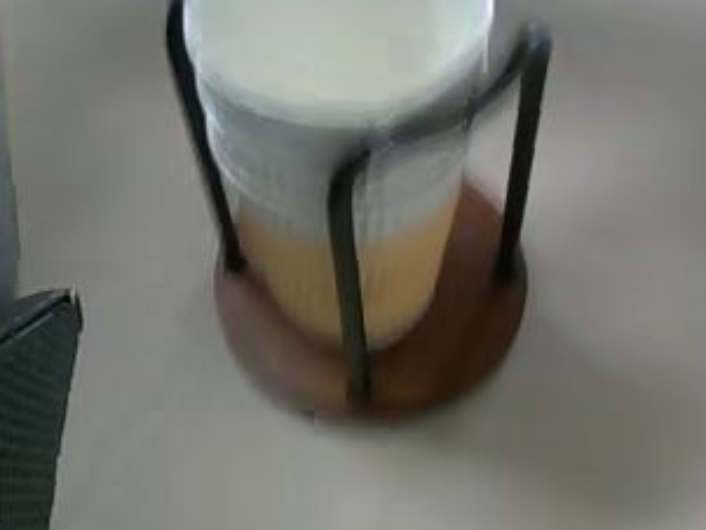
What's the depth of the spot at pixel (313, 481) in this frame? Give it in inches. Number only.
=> 11.0
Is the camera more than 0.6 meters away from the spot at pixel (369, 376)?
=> no
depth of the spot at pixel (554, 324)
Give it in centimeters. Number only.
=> 30.3
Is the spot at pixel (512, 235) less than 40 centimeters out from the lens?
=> yes
